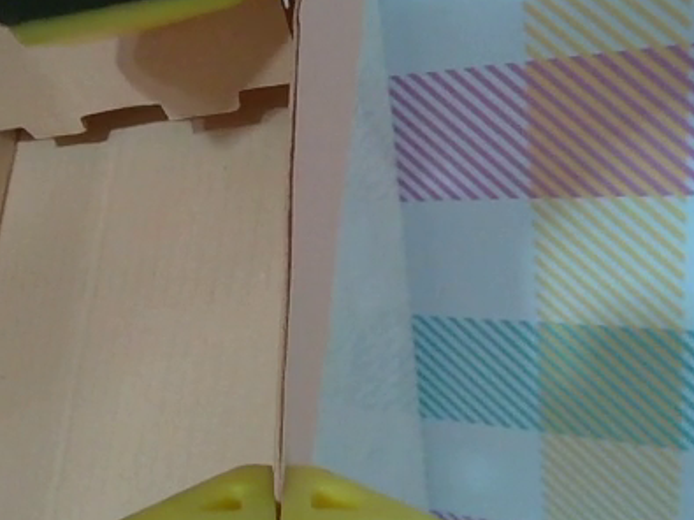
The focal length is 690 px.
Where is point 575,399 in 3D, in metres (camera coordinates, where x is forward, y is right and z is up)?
(0.502, 0.157, -0.097)

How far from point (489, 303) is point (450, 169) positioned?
99 mm

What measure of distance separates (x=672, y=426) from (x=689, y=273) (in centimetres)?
10.9

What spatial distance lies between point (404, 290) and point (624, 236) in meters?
0.141

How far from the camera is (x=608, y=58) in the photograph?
1.375 ft

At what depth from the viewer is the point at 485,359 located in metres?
0.515

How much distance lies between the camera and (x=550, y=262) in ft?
1.554

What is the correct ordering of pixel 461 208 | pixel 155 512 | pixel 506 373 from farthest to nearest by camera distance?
1. pixel 506 373
2. pixel 461 208
3. pixel 155 512

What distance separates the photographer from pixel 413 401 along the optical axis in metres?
0.501

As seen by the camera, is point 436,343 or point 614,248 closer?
point 614,248

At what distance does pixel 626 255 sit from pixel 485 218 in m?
0.089

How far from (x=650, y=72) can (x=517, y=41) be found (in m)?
0.077

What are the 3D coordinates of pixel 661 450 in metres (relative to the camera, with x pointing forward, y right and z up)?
(0.492, 0.210, -0.128)

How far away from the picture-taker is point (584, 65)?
425mm

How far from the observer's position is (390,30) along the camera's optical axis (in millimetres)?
457

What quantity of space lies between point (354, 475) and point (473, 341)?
154mm

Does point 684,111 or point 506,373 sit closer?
point 684,111

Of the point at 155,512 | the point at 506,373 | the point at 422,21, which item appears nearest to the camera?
the point at 155,512

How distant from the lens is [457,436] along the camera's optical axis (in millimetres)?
547

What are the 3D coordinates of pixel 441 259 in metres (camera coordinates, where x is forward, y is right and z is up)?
(0.500, 0.066, 0.001)

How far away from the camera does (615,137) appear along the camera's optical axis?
433 mm

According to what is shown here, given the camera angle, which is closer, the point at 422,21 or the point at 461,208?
the point at 422,21

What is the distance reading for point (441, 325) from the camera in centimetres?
51.9
